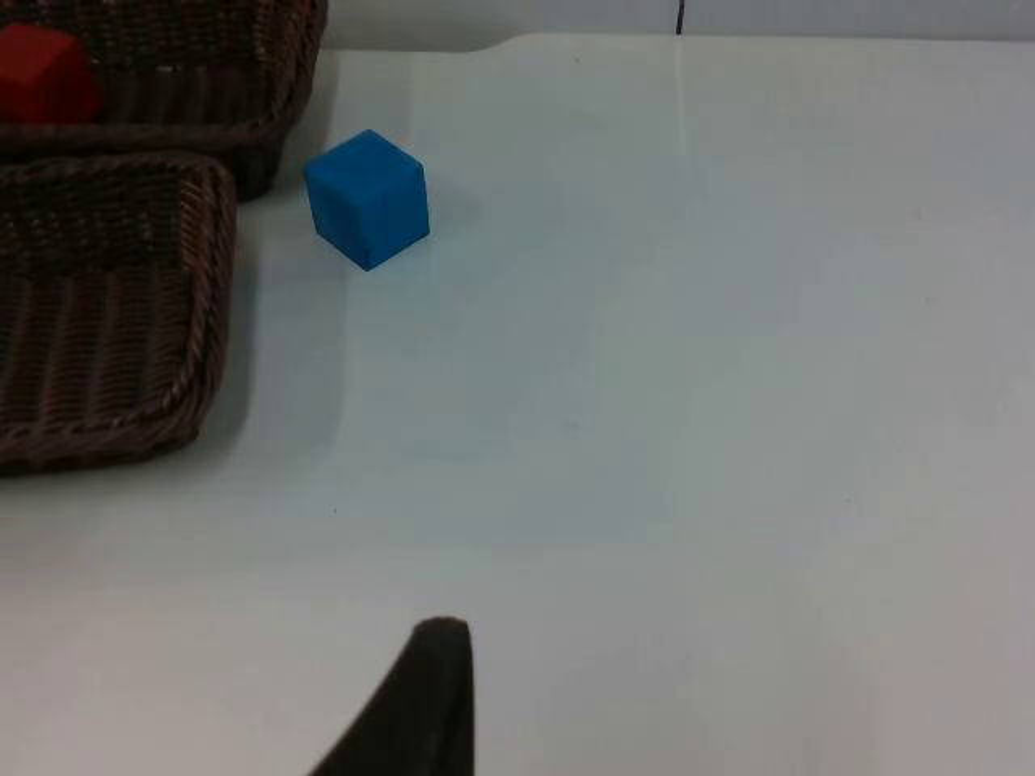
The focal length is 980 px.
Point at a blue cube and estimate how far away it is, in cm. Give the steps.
Position in the image: (367, 189)
Edges: (341, 145), (397, 251)
Size in the image = √((397 - 341)² + (251 - 145)²) = 120 px
Physical size ≈ 6.6 cm
Distance from the camera = focal length × physical size / size in the image = 980 × 6.6 / 120 = 53.9 cm
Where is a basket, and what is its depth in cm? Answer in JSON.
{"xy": [117, 243], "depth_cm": 54.6}
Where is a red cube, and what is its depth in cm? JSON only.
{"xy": [49, 84], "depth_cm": 58.8}
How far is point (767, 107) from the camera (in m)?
0.67
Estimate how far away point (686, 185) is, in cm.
61.8
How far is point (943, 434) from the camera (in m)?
0.49
